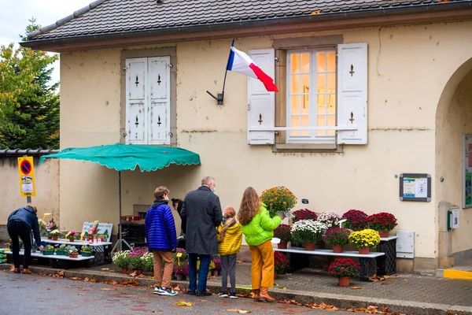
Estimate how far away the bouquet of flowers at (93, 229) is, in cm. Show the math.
Endpoints: (95, 220), (93, 236)
Physical size: about 30.9 cm
Size in the image = sqrt((95 - 93)^2 + (236 - 220)^2) = 16 px
Focal length: about 770 px
Depth = focal length * physical size / size in the image = 770 * 30.9 / 16 = 1487.1 cm
